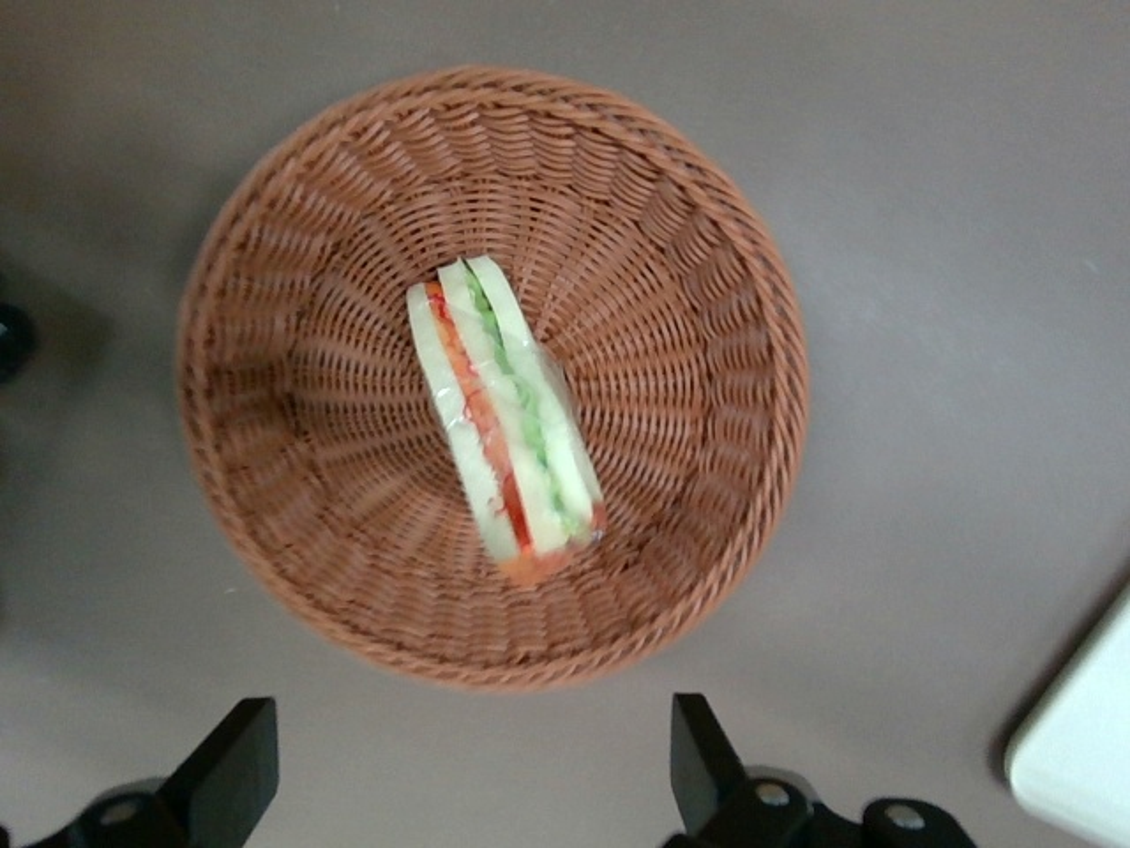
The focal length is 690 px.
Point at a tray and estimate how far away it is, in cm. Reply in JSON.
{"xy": [1079, 744], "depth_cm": 41.3}
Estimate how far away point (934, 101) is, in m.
0.341
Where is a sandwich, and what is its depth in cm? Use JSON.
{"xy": [504, 426], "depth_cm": 27.9}
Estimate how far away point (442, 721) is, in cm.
40.9
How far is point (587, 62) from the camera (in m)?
0.335
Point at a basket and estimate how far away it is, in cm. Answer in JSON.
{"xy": [318, 228], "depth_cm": 32.3}
